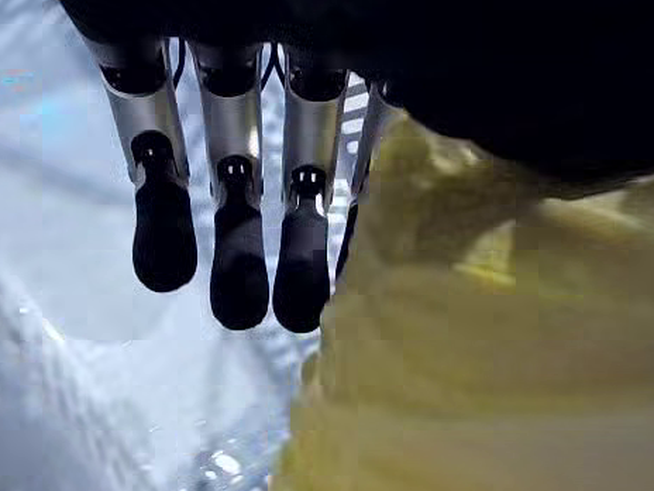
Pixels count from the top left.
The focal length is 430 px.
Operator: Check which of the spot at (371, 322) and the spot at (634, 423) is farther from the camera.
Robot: The spot at (371, 322)
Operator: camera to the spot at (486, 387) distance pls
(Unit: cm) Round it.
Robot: ~9 centimetres
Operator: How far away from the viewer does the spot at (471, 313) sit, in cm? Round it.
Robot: ~9 centimetres
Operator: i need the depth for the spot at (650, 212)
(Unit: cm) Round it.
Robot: ~9 centimetres
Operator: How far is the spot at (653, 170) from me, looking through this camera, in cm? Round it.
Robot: ~9 centimetres
